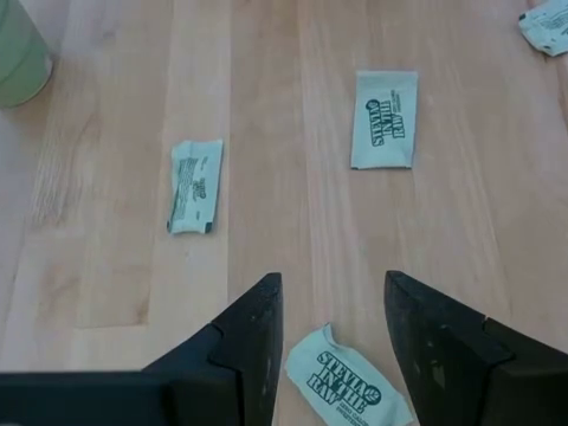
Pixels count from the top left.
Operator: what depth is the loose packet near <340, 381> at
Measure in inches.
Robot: 6.8 in.
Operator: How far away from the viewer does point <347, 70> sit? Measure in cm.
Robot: 23.6 cm.
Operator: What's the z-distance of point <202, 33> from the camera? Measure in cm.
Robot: 27.3 cm.
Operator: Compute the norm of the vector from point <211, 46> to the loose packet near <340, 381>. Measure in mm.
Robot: 227 mm.
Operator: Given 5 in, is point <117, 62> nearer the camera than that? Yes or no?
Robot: No.
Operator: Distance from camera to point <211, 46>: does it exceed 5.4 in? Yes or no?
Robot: Yes.
